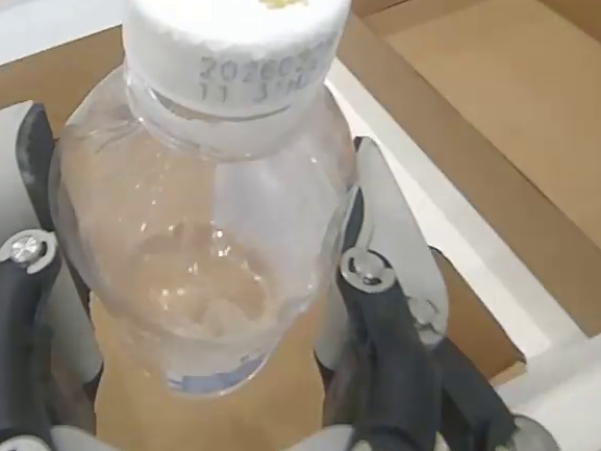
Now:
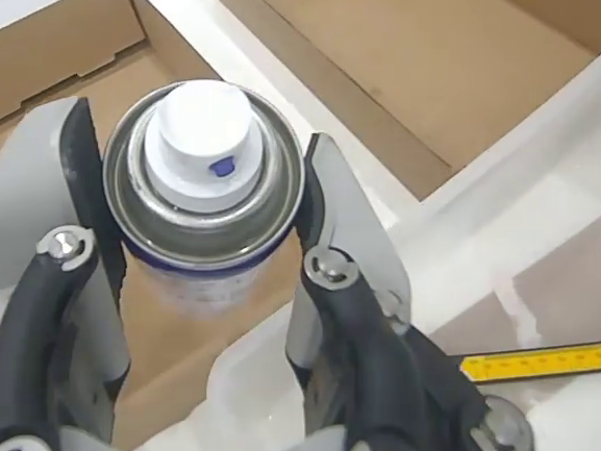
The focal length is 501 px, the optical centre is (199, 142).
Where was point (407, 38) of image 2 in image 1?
[540, 108]
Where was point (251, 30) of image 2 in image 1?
[359, 74]
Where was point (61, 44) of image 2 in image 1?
hidden
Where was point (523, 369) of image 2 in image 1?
out of view
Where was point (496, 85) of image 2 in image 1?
out of view
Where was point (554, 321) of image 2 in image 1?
out of view
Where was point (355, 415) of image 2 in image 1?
on the gripper
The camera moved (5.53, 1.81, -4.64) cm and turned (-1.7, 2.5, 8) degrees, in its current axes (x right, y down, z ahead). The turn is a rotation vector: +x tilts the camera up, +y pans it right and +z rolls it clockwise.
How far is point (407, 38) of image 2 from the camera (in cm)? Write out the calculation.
In image 1: (540, 108)
Lens distortion: too large to triangulate
Depth ≈ 42.6 cm
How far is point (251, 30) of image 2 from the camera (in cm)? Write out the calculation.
In image 1: (359, 74)
Lens distortion: small
Without the rotation = (359, 74) rotated by (1.7, -2.5, -8) degrees = (324, 40)
Disparity in x = 324 − 251 = 73 px
Pixels from centre = 324 − 199 = 125 px
Depth = (focal length × move right − pixels from centre × move ahead) ÷ disparity = (501 × 5.53 − 125 × (-4.64)) ÷ 73 = (2770.53 − (-580)) ÷ 73 = 3350.53 ÷ 73 = 45.9 cm
